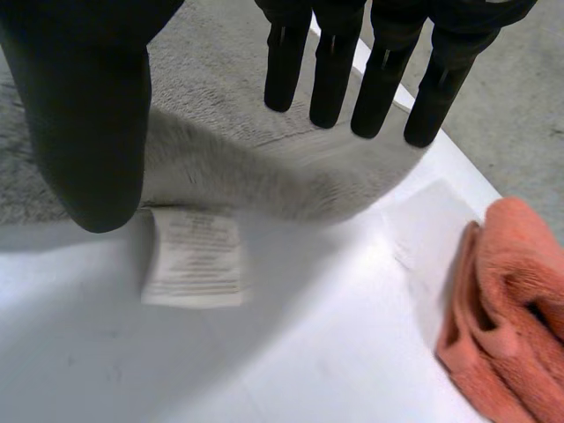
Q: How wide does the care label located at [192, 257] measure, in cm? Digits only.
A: 4.2
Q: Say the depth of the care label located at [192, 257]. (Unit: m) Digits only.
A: 0.156
